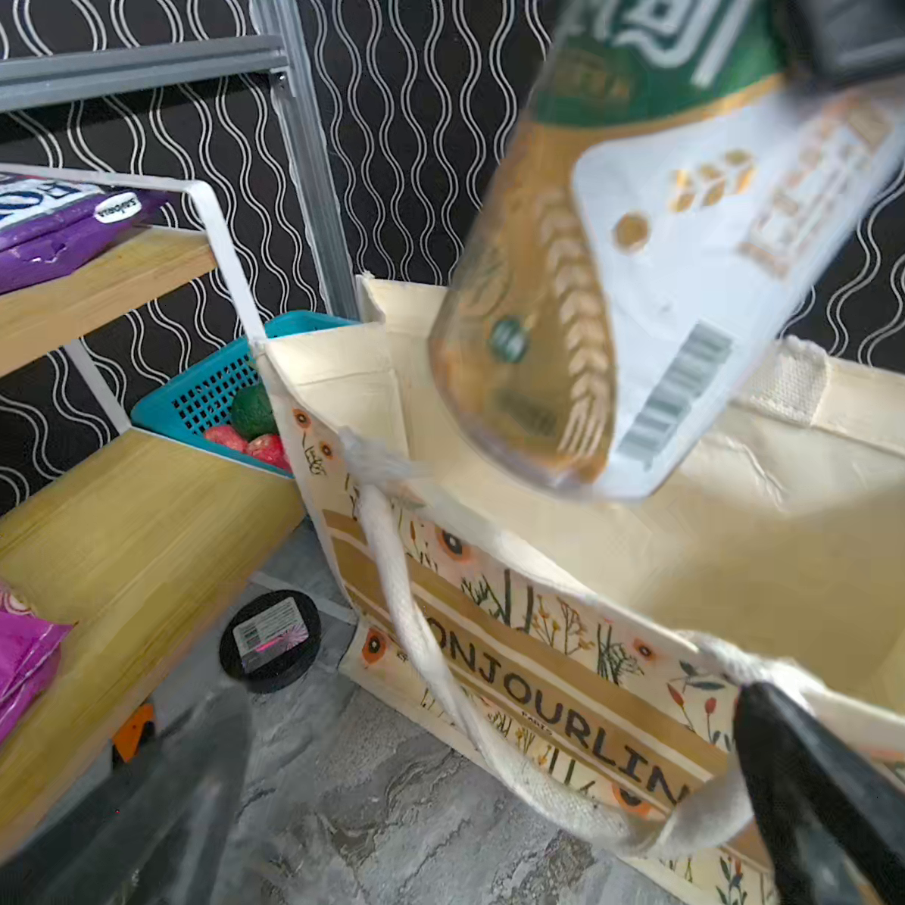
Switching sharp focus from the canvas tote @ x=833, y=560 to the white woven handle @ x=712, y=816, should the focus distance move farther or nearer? nearer
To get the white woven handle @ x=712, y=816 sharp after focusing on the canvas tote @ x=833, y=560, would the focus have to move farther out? no
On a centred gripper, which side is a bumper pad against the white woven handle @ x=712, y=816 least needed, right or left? left
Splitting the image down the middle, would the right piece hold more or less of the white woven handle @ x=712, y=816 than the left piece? more
